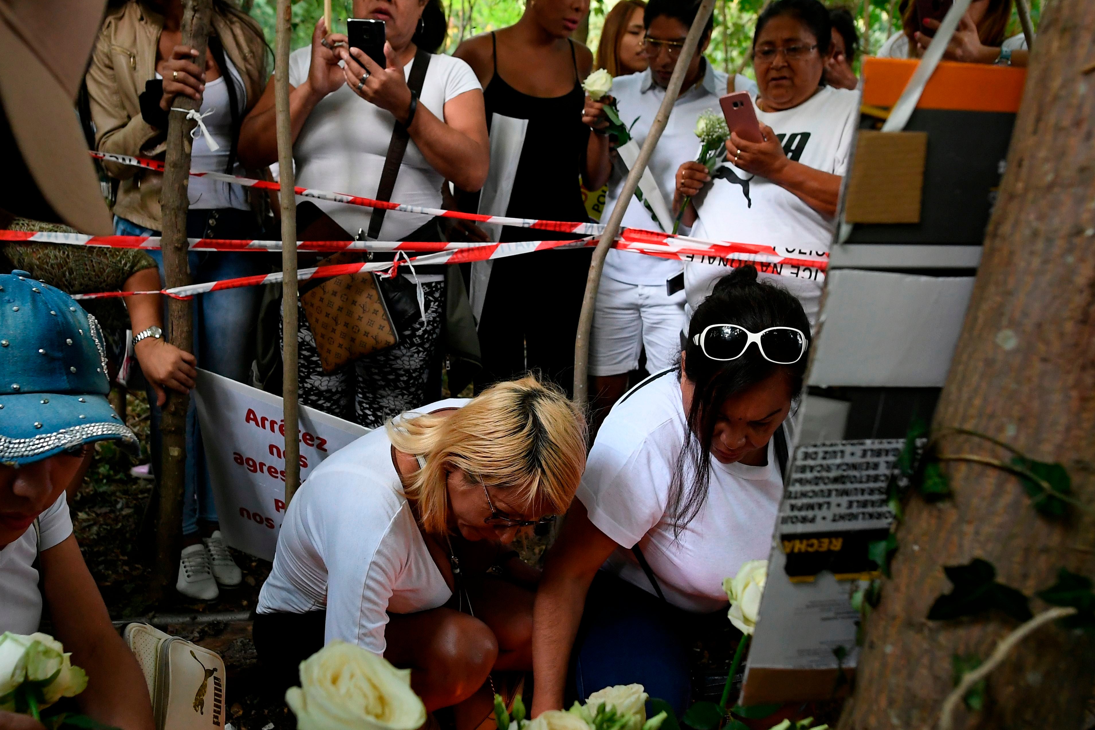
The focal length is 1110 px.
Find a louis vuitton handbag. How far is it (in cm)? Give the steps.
Location: (360, 295)
Opposite edges: (338, 369), (418, 51)
Size in the image = √((418 - 338)² + (369 - 51)²) = 328 px
Physical size ≈ 56.6 cm
Distance from the camera = focal length × physical size / size in the image = 1110 × 56.6 / 328 = 191.5 cm
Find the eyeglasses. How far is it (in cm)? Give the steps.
Location: (745, 340)
Opposite edges: (694, 341), (805, 346)
Size in the image = √((805 - 694)² + (346 - 341)²) = 111 px
Physical size ≈ 14.7 cm
Distance from the camera = focal length × physical size / size in the image = 1110 × 14.7 / 111 = 147.0 cm
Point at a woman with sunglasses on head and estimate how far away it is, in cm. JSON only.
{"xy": [369, 145], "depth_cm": 194.9}
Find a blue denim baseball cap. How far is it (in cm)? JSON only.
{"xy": [13, 367], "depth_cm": 105.5}
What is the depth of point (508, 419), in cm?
142.9
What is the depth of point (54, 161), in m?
0.70
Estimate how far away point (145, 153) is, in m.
1.94
